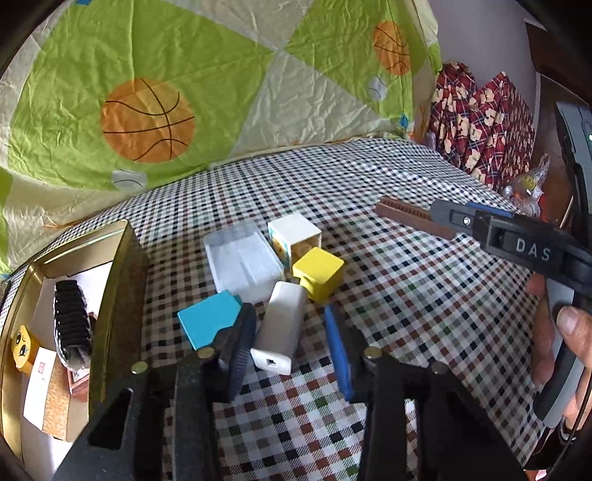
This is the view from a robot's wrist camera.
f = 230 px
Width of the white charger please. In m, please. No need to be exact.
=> ~0.02 m
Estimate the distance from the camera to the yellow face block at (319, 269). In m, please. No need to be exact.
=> ~0.16 m
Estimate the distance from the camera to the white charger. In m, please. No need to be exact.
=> ~0.11 m
